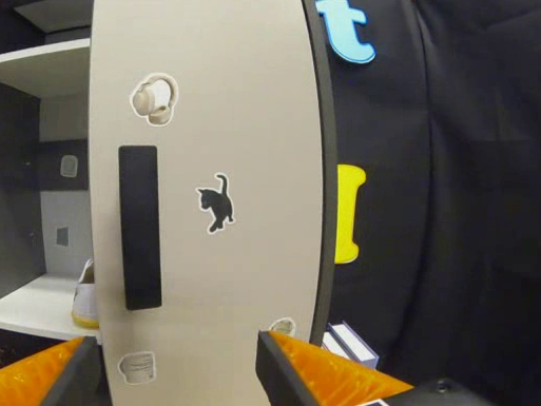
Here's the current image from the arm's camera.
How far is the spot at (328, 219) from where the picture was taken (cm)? Approx. 41 centimetres.
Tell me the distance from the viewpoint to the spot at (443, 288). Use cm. Approx. 101 centimetres.
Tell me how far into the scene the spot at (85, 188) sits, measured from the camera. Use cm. Approx. 62 centimetres.
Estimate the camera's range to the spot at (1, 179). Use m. Approx. 0.44 metres.
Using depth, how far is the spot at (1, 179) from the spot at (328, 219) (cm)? Approx. 53 centimetres.
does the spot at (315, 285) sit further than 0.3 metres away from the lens Yep.
